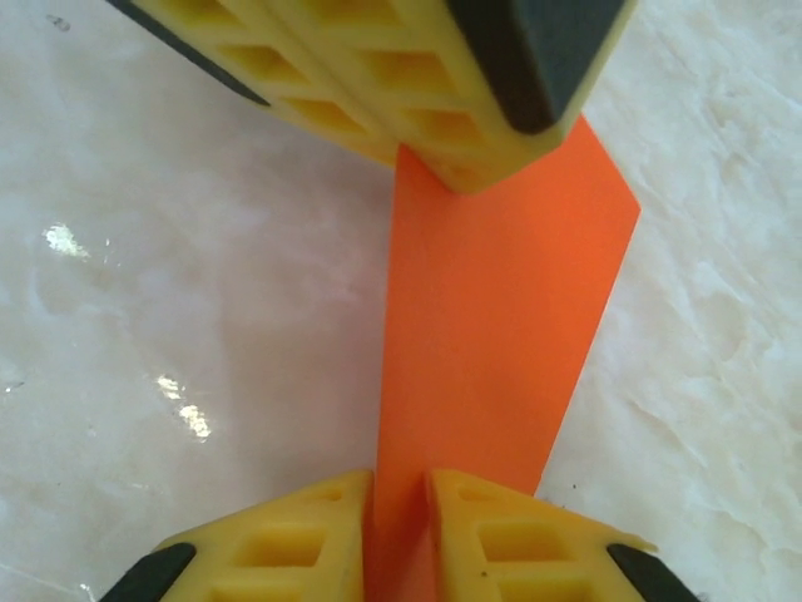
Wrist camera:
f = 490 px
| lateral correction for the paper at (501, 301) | right |
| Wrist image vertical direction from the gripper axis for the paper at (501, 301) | up |
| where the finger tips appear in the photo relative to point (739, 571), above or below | above |
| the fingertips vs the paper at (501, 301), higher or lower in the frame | lower |
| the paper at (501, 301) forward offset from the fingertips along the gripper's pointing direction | 39 millimeters |
